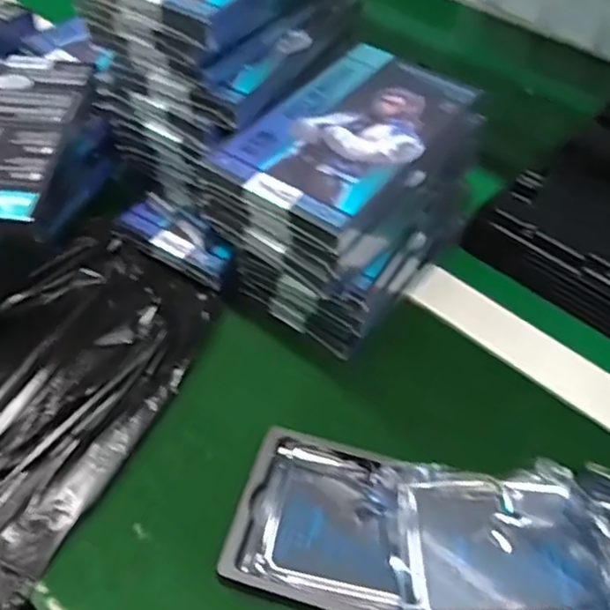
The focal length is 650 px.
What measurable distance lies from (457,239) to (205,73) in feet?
0.788

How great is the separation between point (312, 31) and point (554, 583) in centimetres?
36.0

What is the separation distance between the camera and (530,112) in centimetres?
77.5

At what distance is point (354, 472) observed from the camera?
0.376 m

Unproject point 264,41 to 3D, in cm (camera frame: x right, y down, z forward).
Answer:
(-2.5, -16.6, 41.2)

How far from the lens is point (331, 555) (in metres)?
0.345

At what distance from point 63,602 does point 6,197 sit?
0.219 meters

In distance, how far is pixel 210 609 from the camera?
0.356 m

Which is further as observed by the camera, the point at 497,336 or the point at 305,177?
the point at 497,336

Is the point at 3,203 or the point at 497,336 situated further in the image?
the point at 497,336

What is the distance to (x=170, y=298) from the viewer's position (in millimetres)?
459

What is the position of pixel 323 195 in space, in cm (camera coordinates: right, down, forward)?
(1.0, -5.9, 35.1)

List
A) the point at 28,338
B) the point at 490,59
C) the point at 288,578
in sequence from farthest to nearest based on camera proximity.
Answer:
the point at 490,59 > the point at 28,338 > the point at 288,578

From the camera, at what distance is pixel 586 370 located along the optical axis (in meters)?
0.460

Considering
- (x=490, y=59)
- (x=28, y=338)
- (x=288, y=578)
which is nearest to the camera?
(x=288, y=578)

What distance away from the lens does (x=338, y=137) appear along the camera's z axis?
38.3 centimetres

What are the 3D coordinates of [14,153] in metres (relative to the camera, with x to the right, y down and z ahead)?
(-0.174, -0.090, 0.391)

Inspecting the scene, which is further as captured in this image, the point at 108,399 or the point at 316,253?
the point at 108,399

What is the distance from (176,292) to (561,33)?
58.0cm

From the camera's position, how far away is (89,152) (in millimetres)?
448

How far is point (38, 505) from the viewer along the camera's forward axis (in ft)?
1.175

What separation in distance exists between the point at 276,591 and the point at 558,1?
0.714 m

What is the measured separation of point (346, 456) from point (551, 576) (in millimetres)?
122
